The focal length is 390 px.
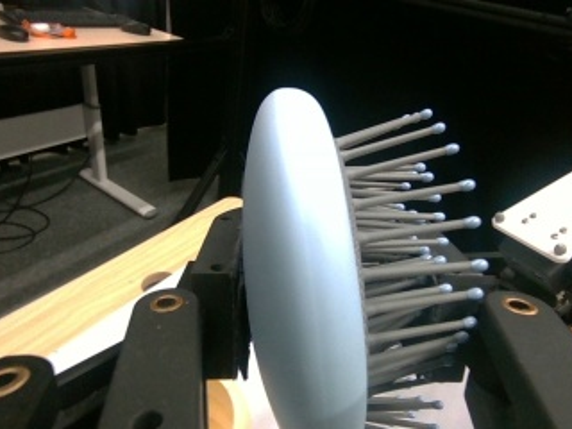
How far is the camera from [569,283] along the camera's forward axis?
26.0 centimetres

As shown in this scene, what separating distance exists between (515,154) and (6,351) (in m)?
1.255

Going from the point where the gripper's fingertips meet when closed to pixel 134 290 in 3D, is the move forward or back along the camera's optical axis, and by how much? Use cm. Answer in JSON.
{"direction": "forward", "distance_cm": 38.6}

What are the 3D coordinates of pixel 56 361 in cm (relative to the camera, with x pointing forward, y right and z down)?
(38.1, -22.8, 14.6)

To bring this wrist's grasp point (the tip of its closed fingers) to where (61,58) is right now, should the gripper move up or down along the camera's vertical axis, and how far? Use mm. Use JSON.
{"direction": "up", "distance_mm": 400}

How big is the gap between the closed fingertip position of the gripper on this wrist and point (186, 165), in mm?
1680

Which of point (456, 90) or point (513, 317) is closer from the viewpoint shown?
point (513, 317)

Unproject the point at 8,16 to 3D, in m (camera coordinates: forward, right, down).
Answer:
(1.136, -0.822, -0.585)

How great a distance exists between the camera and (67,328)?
438 mm

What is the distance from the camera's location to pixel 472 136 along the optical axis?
118.1cm

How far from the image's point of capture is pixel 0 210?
156.7cm

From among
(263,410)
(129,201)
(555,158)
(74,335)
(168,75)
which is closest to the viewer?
(263,410)

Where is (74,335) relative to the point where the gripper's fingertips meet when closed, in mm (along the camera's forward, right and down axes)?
(317, -246, 128)

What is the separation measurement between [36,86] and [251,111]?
0.829m

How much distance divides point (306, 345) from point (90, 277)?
51.7cm

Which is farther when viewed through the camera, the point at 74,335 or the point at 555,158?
the point at 555,158

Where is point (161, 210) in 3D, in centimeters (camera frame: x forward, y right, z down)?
(175.1, -56.1, -2.0)

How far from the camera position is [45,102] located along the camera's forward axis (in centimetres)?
153.3

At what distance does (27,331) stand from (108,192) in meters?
1.441

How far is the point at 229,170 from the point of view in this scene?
1.707m

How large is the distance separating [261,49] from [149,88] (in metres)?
1.061

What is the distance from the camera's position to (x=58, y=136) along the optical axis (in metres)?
1.591

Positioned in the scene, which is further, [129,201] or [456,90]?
[129,201]

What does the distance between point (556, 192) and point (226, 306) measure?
27.3cm

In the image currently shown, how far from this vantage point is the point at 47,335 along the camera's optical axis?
0.425 m

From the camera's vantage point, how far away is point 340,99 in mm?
1350

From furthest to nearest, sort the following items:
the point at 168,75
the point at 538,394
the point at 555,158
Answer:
1. the point at 168,75
2. the point at 555,158
3. the point at 538,394
